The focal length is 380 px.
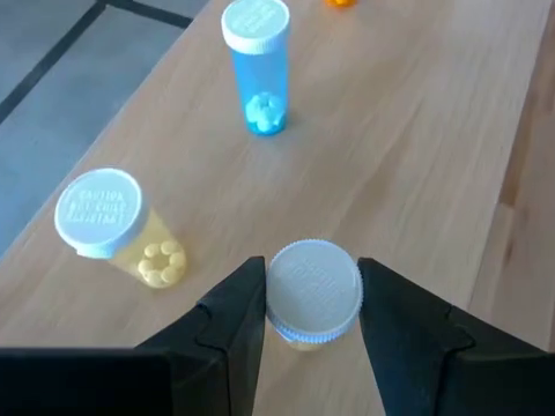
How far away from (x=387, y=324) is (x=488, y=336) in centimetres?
2.3

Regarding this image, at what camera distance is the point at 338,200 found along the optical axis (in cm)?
17.7

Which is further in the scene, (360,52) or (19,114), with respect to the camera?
(19,114)

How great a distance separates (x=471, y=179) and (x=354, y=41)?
0.106 metres

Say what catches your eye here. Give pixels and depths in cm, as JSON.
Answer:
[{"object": "blue bottle", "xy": [259, 67], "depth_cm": 15.4}, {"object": "white-capped medicine bottle", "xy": [312, 292], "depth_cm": 9.3}, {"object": "yellow bottle", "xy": [117, 227], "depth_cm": 11.0}, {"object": "shelf", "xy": [408, 139], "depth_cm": 18.8}]

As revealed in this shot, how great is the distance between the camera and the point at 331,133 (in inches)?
7.59

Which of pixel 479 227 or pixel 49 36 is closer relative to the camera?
pixel 479 227

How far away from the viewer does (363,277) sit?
9.5cm

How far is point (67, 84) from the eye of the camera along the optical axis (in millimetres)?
1522

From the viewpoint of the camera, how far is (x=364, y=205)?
0.573 feet

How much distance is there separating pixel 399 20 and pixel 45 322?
0.810 ft

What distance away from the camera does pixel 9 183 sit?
1356 millimetres

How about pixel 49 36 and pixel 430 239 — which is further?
pixel 49 36

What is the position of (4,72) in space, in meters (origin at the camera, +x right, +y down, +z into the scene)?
(-1.146, -0.569, 1.575)

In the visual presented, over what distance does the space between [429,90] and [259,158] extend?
10.0cm

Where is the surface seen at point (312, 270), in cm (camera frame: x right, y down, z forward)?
(0.9, 1.6, 9.6)

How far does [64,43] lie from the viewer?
1.623 meters

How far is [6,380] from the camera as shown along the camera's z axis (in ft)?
0.113
